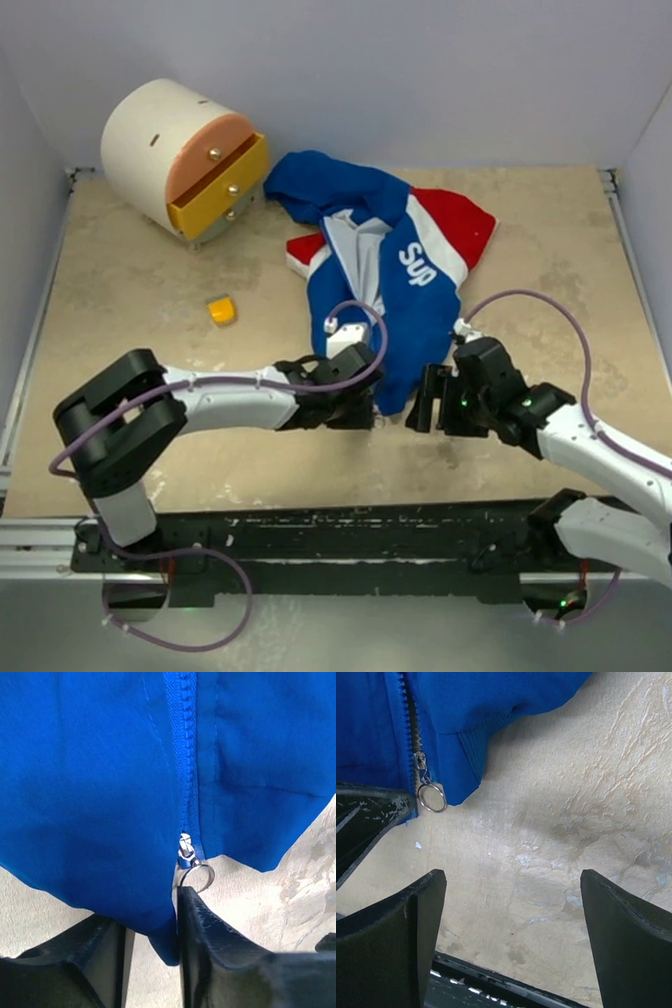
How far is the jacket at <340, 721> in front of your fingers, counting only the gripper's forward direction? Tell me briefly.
About 71 millimetres along the axis.
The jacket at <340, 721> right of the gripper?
no
